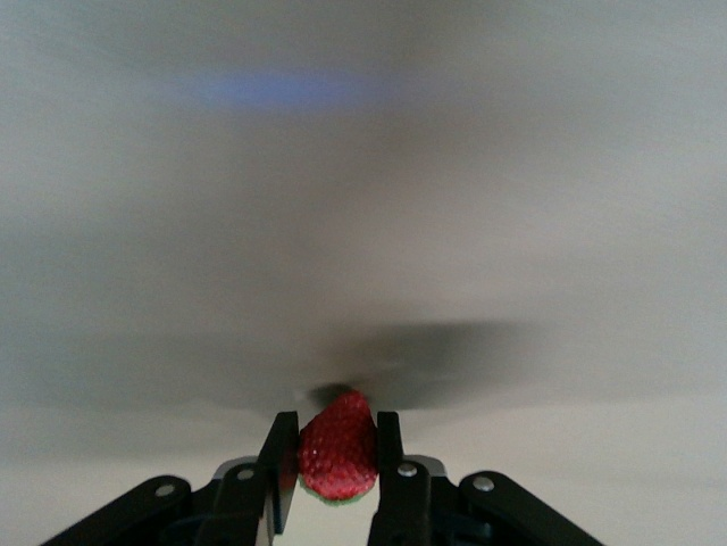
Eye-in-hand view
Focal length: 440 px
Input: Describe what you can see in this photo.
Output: A black two-fingered gripper holds a red strawberry at the bottom of the view. Behind it is a plain, pale greyish surface with soft shadows and a faint blue glow near the top.
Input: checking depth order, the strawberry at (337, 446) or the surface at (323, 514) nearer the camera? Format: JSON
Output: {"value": "strawberry at (337, 446)"}
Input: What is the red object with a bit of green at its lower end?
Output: It is a strawberry.
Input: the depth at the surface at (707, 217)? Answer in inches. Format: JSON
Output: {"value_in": 4.4}
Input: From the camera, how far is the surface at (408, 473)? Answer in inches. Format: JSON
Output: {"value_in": 4.5}
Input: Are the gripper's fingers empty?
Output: No, the gripper's fingers have something between them.
